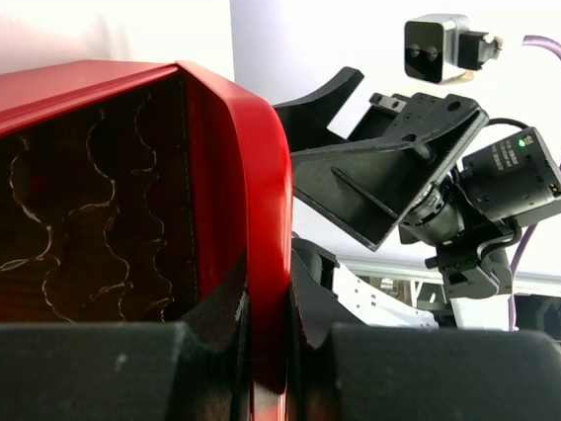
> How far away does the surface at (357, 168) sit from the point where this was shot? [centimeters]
21.9 centimeters
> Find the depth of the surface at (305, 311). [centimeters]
8.6 centimeters
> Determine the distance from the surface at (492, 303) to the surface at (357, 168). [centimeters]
28.6 centimeters
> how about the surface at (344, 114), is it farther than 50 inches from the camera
No
